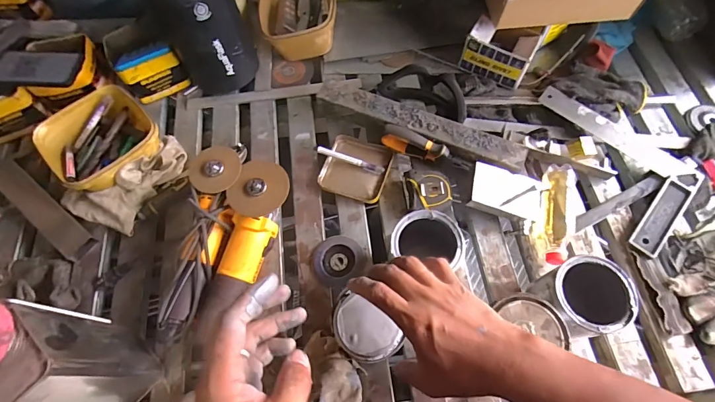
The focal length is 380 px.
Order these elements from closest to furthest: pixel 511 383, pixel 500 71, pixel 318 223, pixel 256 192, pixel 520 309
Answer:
pixel 511 383
pixel 520 309
pixel 256 192
pixel 318 223
pixel 500 71

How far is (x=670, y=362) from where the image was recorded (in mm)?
561

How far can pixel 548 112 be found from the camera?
29.06 inches

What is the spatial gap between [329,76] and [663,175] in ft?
2.117

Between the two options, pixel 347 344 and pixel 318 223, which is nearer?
pixel 347 344

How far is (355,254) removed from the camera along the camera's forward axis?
632 millimetres

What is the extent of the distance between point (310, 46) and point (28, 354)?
25.78 inches

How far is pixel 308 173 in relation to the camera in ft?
2.315

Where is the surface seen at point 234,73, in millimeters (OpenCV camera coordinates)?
(-237, -246, 732)

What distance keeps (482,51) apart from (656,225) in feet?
1.398

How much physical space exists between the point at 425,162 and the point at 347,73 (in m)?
0.264

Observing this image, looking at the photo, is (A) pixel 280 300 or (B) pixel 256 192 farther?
(B) pixel 256 192

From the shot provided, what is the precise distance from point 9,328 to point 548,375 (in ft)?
1.596

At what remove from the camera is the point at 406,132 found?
26.61 inches

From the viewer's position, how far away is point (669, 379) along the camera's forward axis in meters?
0.562

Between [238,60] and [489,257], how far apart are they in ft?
1.900

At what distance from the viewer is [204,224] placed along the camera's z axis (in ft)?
1.902

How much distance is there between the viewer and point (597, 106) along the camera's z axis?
0.703 meters

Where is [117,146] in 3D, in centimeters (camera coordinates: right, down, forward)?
(-42.4, -9.6, 67.2)

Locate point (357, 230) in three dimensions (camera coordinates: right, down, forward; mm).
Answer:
(1, 51, 655)

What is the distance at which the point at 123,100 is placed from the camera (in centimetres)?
70.0

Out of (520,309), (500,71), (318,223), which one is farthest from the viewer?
(500,71)

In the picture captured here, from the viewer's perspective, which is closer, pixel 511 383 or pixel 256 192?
pixel 511 383
